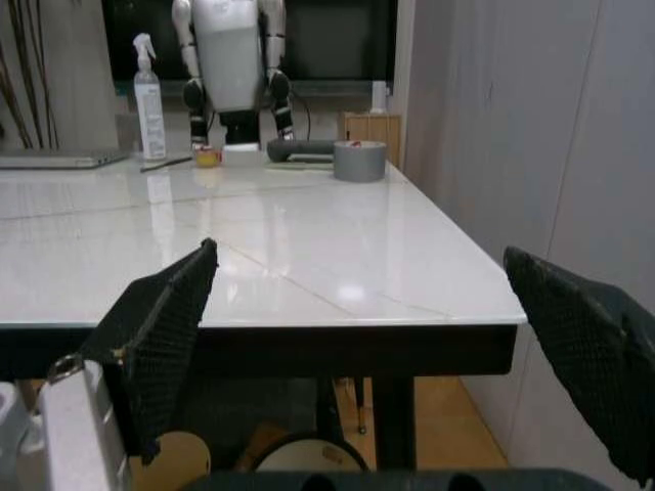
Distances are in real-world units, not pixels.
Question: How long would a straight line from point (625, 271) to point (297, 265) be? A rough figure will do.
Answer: about 80 cm

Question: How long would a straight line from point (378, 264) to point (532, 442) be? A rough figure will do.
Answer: about 100 cm

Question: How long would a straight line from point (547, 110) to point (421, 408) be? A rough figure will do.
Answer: about 90 cm

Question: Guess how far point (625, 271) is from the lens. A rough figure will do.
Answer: about 72 cm

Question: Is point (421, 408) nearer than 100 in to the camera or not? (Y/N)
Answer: Y

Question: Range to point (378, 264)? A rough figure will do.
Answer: about 32 cm

